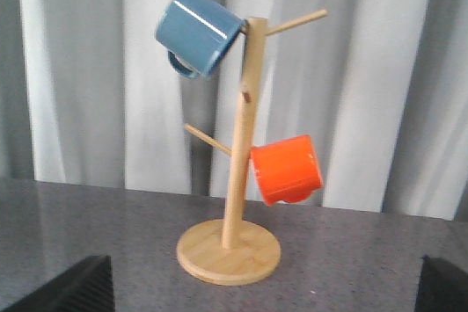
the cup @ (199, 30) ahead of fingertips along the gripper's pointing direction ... 14in.
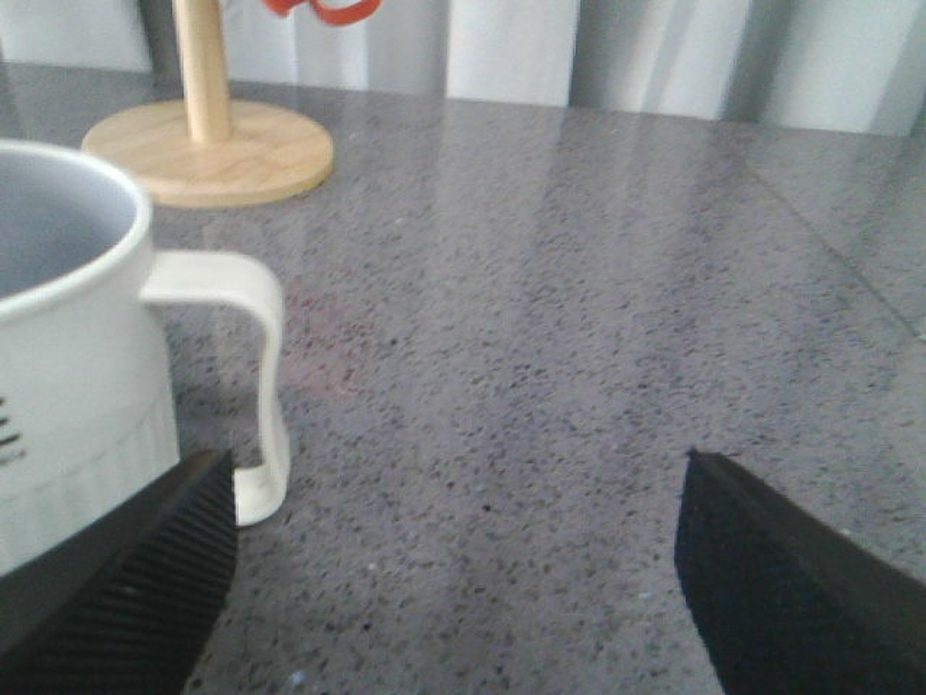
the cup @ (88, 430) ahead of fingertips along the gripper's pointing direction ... 1in.
